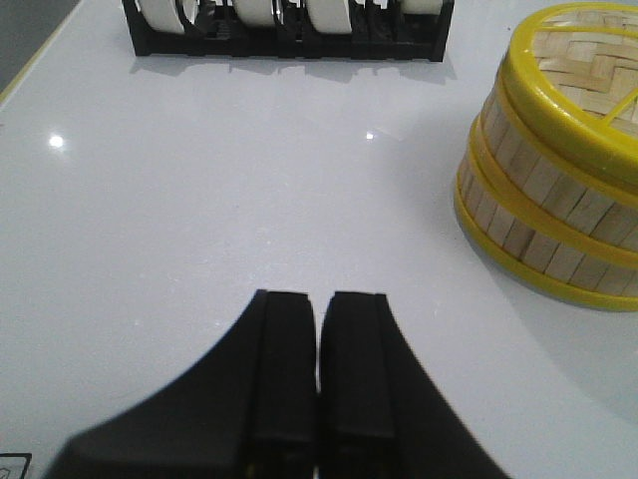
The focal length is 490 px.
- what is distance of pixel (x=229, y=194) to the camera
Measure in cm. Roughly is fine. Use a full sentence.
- Along the camera's viewing axis, pixel (x=229, y=194) is 45 centimetres out.
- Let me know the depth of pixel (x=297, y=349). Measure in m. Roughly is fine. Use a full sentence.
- The camera sees pixel (x=297, y=349) at a depth of 0.09 metres.
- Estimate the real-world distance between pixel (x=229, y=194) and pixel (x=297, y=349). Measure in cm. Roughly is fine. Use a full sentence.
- Pixel (x=297, y=349) lies at a distance from pixel (x=229, y=194) of about 37 centimetres.
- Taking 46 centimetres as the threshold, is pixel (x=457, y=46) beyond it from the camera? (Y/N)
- Y
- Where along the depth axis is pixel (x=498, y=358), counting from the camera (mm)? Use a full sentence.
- Pixel (x=498, y=358) has a depth from the camera of 342 millimetres.
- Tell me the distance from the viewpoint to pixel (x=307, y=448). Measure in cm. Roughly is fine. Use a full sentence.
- The distance between the lens and pixel (x=307, y=448) is 7 centimetres.
